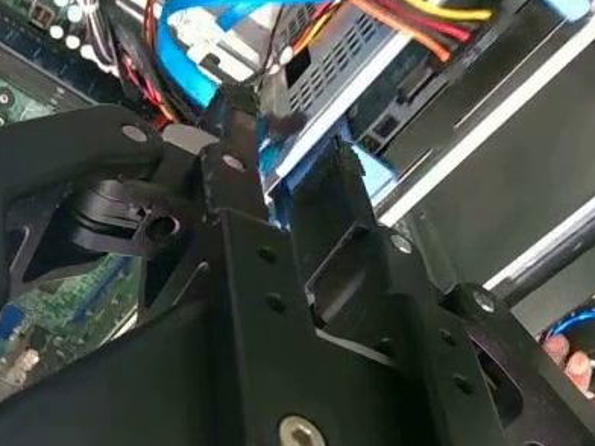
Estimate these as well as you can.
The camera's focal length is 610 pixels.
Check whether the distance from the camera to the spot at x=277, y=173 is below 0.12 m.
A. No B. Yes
A
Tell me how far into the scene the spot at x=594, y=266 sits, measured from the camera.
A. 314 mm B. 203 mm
B
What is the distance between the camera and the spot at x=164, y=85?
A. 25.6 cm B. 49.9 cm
A
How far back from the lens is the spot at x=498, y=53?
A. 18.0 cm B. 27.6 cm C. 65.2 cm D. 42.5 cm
A
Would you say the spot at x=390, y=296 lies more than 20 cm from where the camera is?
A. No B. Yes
A
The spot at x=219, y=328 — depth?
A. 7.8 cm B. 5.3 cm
A
